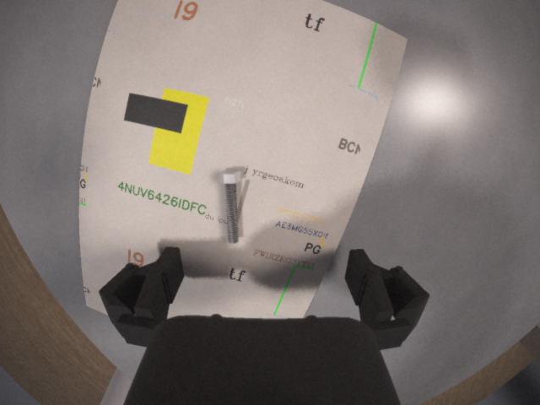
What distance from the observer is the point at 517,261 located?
0.18m

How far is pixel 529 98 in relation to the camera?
128 millimetres

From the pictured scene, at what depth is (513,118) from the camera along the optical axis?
0.441 ft

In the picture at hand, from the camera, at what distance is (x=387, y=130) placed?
0.14 metres

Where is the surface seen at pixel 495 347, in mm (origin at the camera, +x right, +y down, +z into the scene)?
(329, 209, 233)

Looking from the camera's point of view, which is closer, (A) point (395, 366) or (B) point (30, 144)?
(B) point (30, 144)

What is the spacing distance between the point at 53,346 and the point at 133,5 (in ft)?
8.09

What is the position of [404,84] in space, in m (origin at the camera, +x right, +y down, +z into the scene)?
(0.080, -0.070, 0.129)

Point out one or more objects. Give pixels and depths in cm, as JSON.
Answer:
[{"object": "bolt", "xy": [231, 202], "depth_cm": 13.1}, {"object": "book", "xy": [243, 114], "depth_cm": 12.4}]

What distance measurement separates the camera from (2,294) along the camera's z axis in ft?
3.92

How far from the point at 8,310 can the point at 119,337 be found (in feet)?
8.16

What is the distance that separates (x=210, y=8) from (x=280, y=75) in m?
0.05

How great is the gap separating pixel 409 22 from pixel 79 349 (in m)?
2.28

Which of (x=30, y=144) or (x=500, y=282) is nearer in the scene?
(x=30, y=144)

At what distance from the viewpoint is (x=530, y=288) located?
199 millimetres

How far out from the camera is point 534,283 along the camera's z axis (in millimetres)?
198

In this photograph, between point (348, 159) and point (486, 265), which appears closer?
point (348, 159)

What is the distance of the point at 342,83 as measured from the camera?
120 millimetres
